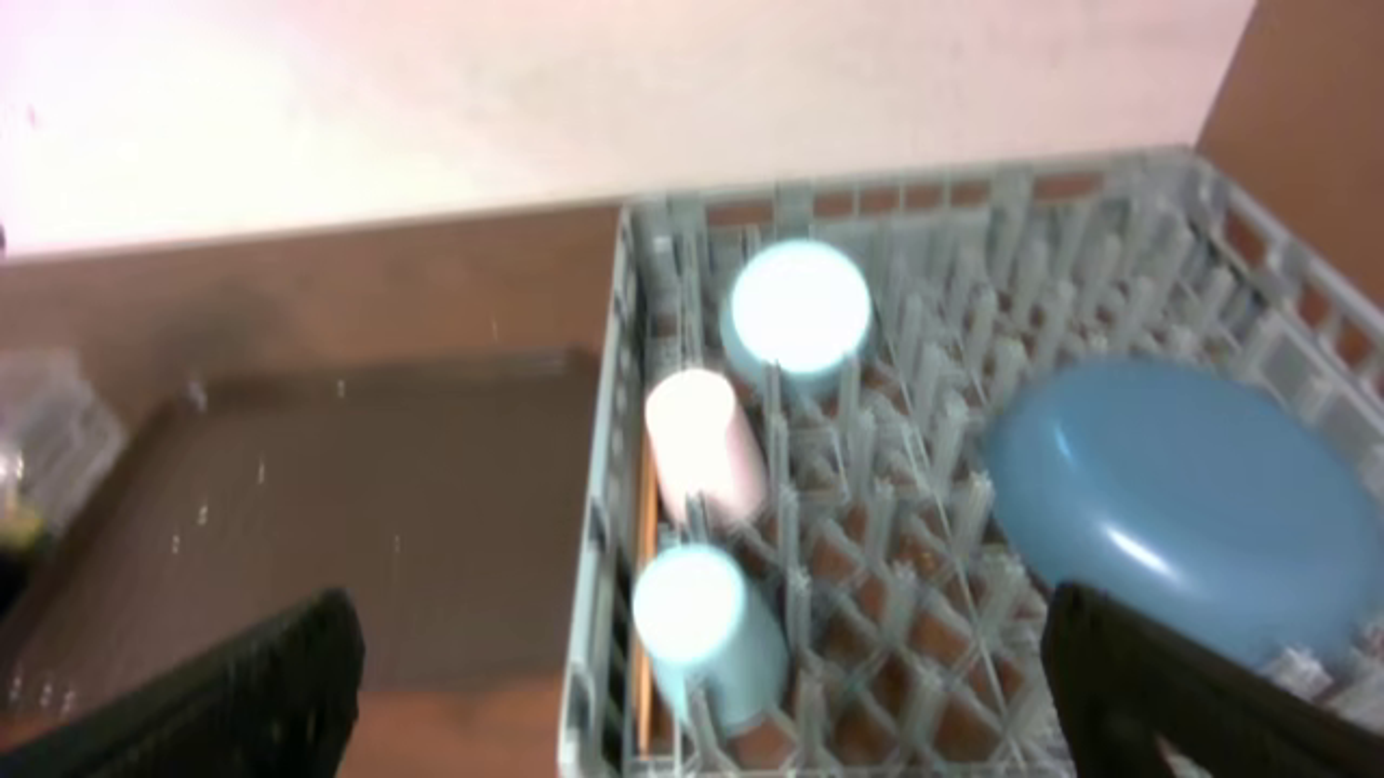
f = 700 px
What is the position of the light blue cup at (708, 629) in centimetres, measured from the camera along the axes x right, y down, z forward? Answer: (1.0, 11.0, 31.5)
